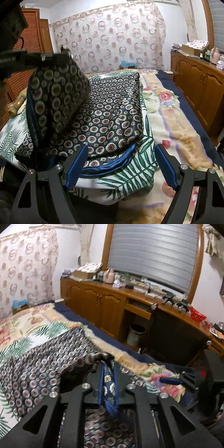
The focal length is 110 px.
What's the 3D distance the bed near (178, 121) to the wooden cabinet near (199, 86) in cm?
Answer: Approximately 89.1 cm.
Roughly how far is the palm-leaf cloth near (135, 170) from the floral blanket near (165, 110) in the actual scene in cm?
Answer: Estimated: 56.8 cm.
Find the real distance, not the image one, between pixel (193, 152) and pixel (75, 178). In cm, please.
Answer: Approximately 47.2 cm.
